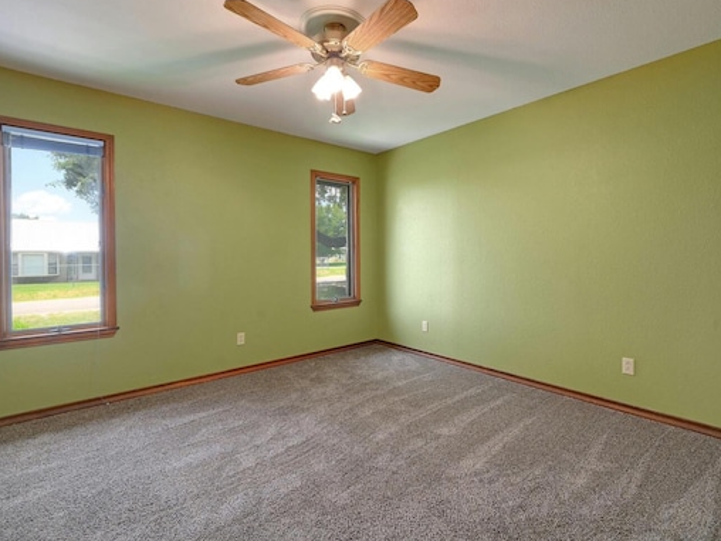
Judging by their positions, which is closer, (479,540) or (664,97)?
(479,540)

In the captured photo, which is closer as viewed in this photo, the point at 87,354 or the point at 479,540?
the point at 479,540

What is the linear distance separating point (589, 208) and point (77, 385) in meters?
4.11

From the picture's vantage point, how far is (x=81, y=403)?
9.59 feet

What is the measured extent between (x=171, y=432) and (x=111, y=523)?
2.73 ft

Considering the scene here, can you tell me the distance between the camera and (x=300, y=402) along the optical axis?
2914 mm

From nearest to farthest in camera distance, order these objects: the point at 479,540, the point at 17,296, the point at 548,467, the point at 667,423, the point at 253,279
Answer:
the point at 479,540 → the point at 548,467 → the point at 667,423 → the point at 17,296 → the point at 253,279

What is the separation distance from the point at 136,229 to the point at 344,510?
2664mm

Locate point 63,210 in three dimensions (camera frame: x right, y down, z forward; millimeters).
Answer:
(-2221, -456, 2888)

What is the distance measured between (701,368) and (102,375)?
4.24 metres

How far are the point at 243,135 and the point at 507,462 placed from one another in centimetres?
350

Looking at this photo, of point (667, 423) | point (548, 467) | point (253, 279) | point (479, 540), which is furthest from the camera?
point (253, 279)

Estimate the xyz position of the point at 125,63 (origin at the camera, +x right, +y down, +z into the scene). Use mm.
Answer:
(-1549, -1384, 2489)

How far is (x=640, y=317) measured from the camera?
244 centimetres

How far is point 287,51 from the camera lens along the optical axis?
2.30m

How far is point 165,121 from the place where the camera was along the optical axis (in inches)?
126

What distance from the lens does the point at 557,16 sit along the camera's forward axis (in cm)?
185

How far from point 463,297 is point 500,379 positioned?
0.85 metres

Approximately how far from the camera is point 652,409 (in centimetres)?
241

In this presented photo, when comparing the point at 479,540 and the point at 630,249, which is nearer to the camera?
the point at 479,540

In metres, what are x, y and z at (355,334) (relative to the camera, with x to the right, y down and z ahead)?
(-0.04, 0.78, 4.55)

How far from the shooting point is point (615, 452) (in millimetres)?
2037

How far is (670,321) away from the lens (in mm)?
2305
